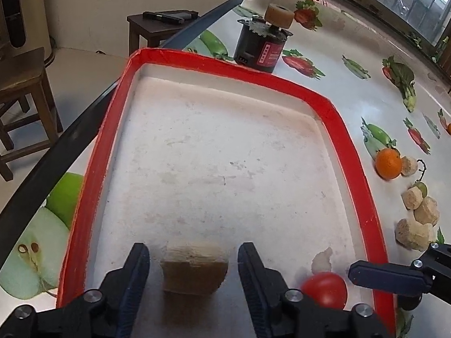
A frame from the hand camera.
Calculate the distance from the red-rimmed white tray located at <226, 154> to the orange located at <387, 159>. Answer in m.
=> 0.194 m
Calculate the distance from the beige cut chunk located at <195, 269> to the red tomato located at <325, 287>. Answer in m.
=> 0.080 m
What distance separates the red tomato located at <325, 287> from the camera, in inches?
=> 4.7 in
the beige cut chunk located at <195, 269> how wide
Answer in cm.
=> 3.1 cm
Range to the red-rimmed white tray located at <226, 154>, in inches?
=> 7.3 in
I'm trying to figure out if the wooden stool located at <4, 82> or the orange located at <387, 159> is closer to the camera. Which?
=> the orange
